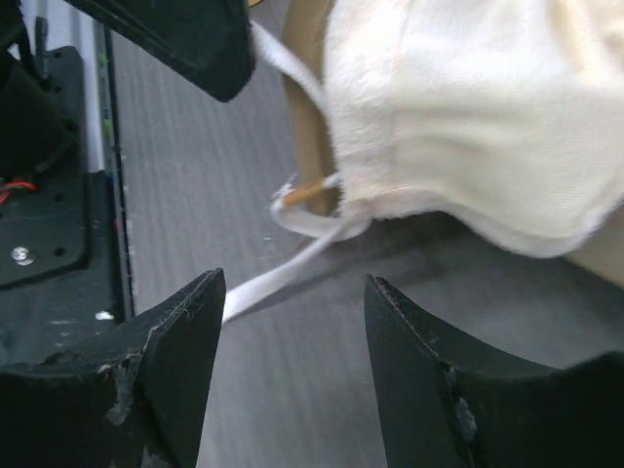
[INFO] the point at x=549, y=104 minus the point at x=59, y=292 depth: -0.147 m.
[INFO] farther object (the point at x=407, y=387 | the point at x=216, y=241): The point at x=216, y=241.
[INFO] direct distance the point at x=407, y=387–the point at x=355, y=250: 0.149 m.
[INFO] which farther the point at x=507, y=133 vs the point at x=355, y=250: The point at x=355, y=250.
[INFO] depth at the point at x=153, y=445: 0.079 m.
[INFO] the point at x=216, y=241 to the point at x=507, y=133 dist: 0.183 m.
